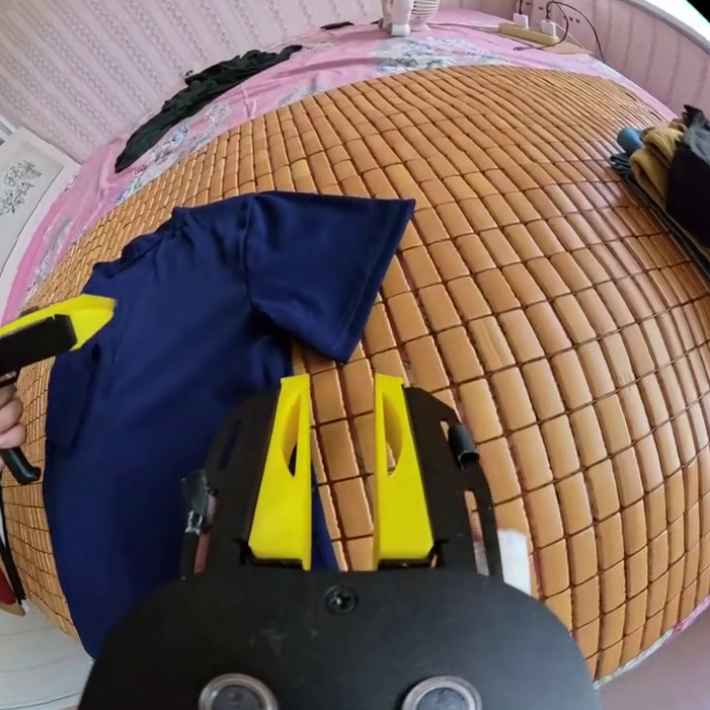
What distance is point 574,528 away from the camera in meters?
0.138

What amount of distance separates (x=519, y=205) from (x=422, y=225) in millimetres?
103

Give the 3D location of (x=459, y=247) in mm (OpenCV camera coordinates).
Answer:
(91, -94, 229)

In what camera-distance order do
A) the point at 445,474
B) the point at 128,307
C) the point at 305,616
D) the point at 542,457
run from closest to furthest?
the point at 305,616, the point at 445,474, the point at 542,457, the point at 128,307

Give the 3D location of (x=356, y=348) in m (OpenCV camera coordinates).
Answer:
(0.001, -0.005, 0.219)

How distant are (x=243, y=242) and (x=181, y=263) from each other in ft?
0.301

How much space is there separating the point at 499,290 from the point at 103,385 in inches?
17.20

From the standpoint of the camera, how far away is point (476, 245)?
0.226m

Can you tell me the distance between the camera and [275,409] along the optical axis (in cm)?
9.5

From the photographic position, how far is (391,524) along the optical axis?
6.0 centimetres

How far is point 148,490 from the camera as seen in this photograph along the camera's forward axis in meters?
0.210

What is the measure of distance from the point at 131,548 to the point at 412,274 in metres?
0.382

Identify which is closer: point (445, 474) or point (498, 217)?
point (445, 474)

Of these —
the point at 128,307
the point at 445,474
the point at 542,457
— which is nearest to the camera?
the point at 445,474

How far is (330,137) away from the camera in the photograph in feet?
1.091

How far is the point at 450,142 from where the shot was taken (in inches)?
11.15

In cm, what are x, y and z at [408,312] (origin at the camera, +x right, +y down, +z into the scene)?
(4.2, -3.3, 21.8)

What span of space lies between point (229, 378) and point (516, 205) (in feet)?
1.034

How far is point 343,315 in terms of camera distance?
223mm

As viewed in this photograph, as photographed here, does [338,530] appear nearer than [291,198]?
Yes

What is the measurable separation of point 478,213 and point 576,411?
19.1 cm

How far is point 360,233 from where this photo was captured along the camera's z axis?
24.7 centimetres

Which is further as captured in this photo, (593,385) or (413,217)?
(413,217)
